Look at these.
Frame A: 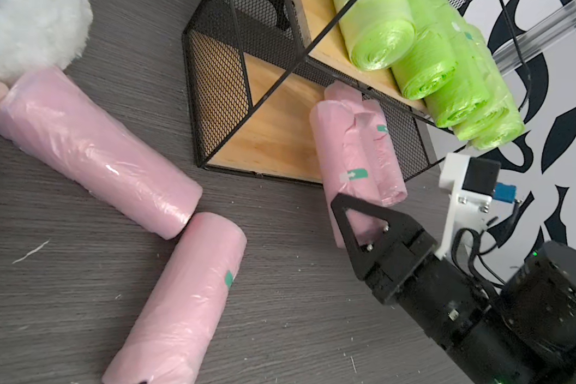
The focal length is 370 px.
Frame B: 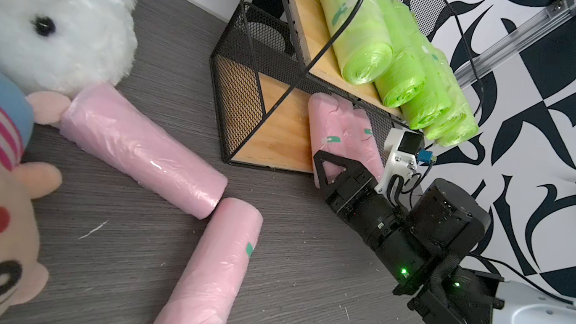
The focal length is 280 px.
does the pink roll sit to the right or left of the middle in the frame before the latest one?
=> left
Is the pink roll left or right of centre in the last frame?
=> left
